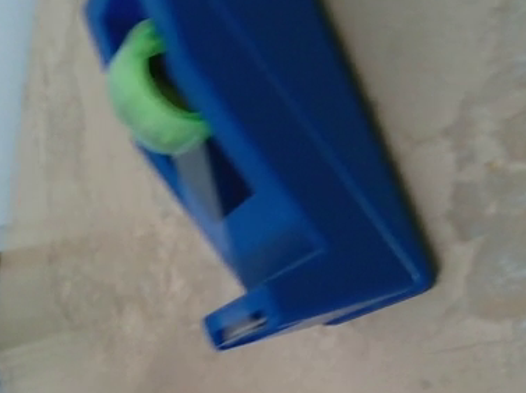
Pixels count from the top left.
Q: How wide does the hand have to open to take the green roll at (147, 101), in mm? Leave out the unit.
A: 21
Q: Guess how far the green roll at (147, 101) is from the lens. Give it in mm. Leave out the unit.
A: 172
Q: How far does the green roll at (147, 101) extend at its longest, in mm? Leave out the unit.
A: 38
